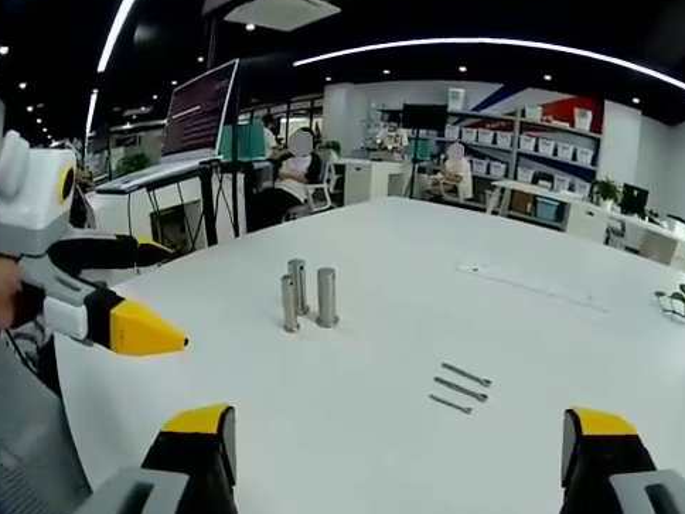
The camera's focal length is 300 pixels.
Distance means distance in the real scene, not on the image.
Operator: How long would a straight line from the spot at pixel <566, 194> to the spot at pixel <548, 244> be?
Robot: Around 318.0 cm.
Operator: Hey, which is nearer the camera, the spot at pixel <566, 194> or the table seen at <457, 387>?
Robot: Closer: the table seen at <457, 387>
Operator: the depth at the spot at pixel <607, 181>?
Robot: 210.0 cm.
Operator: Give the depth of the spot at pixel <453, 266> relative to the camera.
Robot: Maybe 50.9 cm.
